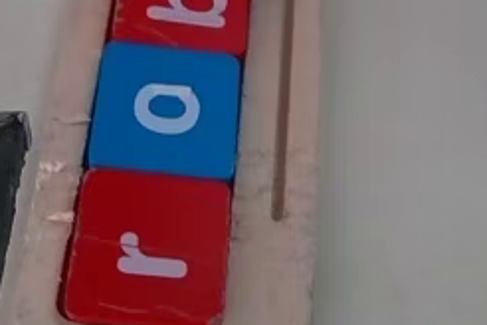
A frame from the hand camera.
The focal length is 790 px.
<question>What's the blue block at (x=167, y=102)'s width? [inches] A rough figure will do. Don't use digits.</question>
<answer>one inch</answer>
